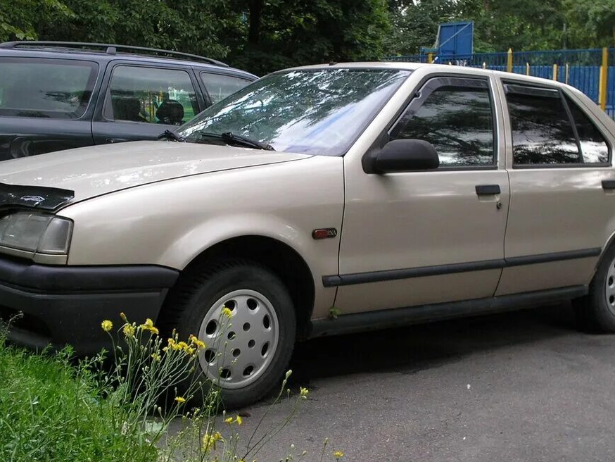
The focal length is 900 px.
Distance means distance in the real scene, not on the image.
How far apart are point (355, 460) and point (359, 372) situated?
133 cm

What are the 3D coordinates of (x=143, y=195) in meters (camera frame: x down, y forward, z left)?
(-0.15, 3.83, 0.70)

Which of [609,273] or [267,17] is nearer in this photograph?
[609,273]

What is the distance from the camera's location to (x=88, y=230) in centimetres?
366

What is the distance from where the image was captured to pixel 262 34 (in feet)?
78.7

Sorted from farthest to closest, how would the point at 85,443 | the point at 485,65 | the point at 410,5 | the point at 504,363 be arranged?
the point at 410,5 > the point at 485,65 > the point at 504,363 > the point at 85,443

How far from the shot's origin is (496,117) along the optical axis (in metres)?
5.35

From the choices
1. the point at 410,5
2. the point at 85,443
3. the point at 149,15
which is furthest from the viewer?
the point at 410,5

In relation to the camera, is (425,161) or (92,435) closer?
(92,435)

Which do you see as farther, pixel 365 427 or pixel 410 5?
pixel 410 5

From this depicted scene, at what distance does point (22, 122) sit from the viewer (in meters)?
7.02

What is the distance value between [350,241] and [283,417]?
36.3 inches

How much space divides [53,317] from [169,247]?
561 mm

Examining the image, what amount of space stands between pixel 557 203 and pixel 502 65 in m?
18.5

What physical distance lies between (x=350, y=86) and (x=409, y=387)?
1.71 m

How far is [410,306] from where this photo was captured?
4.87 meters

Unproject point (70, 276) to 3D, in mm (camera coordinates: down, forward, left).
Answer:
(182, 3624, 954)

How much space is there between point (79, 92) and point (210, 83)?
1270 millimetres

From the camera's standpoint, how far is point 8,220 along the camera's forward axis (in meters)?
3.87

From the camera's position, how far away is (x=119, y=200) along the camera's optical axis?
3771 millimetres

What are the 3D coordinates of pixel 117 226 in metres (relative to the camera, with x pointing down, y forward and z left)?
(-0.02, 3.72, 0.78)

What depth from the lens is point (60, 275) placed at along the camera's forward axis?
3.62 metres

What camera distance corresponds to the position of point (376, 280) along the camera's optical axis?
182 inches
